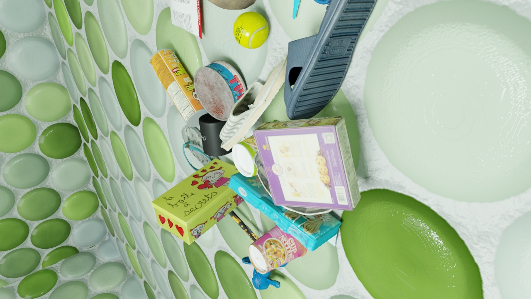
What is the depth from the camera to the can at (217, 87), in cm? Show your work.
Edge pixels: (231, 65), (203, 107)
Actual span across the view ≈ 11.5 cm
Apparent span = √((231 - 203)² + (107 - 65)²) = 50 px
Focal length ≈ 380 px
Depth = focal length · actual span / apparent span = 380 · 11.5 / 50 = 87.4 cm
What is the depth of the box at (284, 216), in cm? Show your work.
Edge pixels: (228, 185), (331, 237)
Actual span across the view ≈ 23.9 cm
Apparent span = √((331 - 228)² + (237 - 185)²) = 115 px
Depth = focal length · actual span / apparent span = 380 · 23.9 / 115 = 79.0 cm
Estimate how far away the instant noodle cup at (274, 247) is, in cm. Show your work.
Edge pixels: (251, 264), (299, 241)
Actual span across the view ≈ 12.0 cm
Apparent span = √((299 - 251)² + (264 - 241)²) = 53 px
Depth = focal length · actual span / apparent span = 380 · 12.0 / 53 = 86.0 cm
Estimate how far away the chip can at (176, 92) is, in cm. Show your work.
Edge pixels: (155, 52), (198, 125)
Actual span across the view ≈ 22.5 cm
Apparent span = √((198 - 155)² + (125 - 52)²) = 85 px
Depth = focal length · actual span / apparent span = 380 · 22.5 / 85 = 100.6 cm
